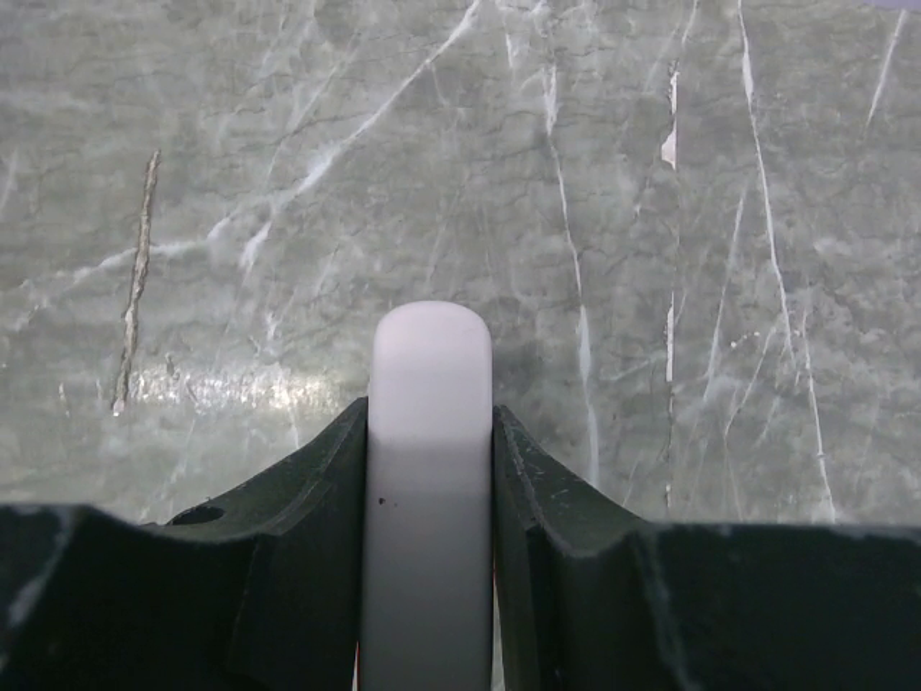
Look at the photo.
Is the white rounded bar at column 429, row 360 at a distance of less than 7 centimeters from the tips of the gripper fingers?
yep
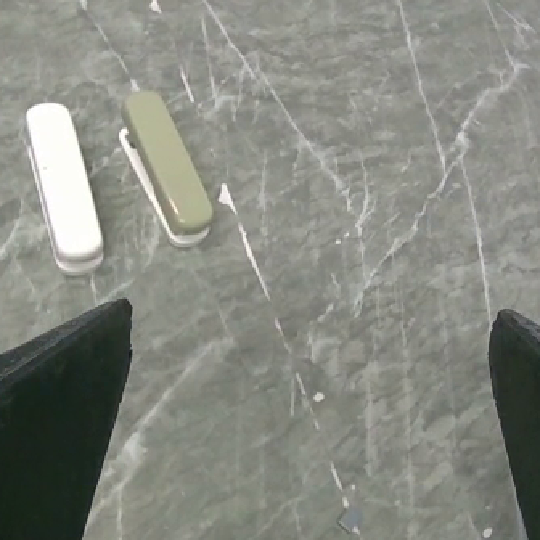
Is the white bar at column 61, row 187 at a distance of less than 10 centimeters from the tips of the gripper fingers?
nope
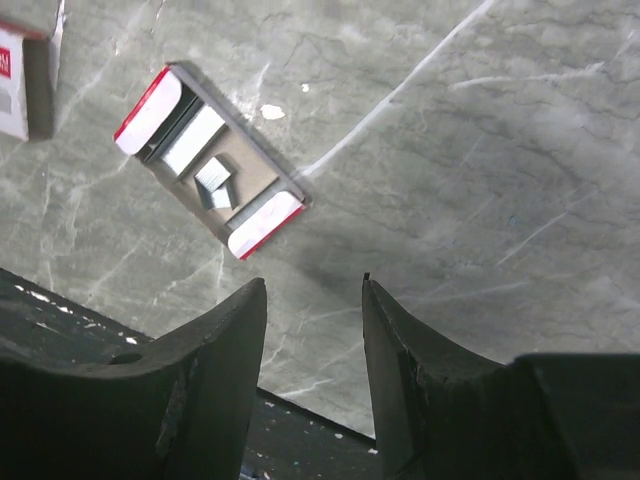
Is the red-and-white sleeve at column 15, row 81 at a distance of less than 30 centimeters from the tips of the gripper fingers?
yep
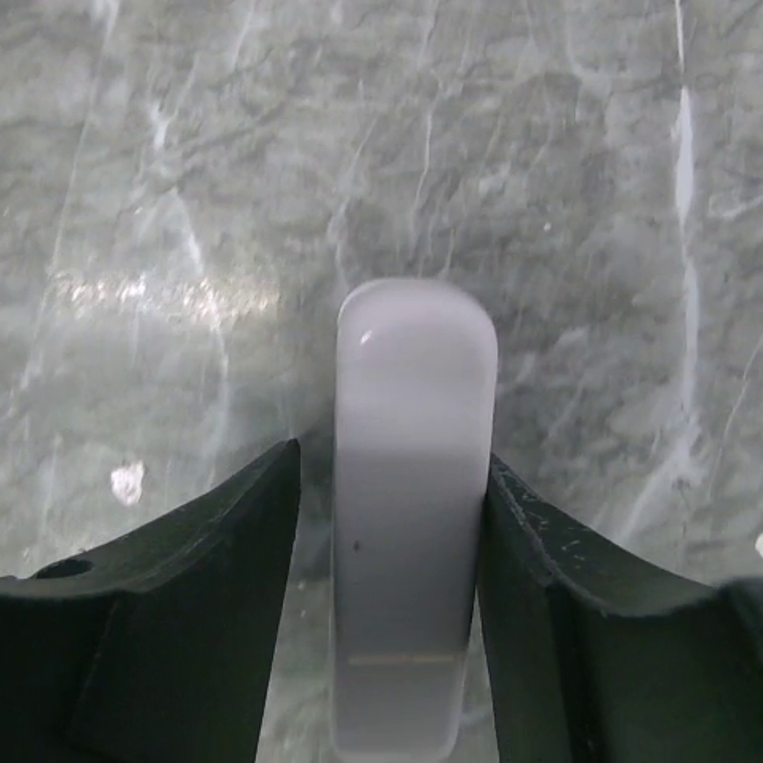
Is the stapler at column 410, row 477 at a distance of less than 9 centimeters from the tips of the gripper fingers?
yep
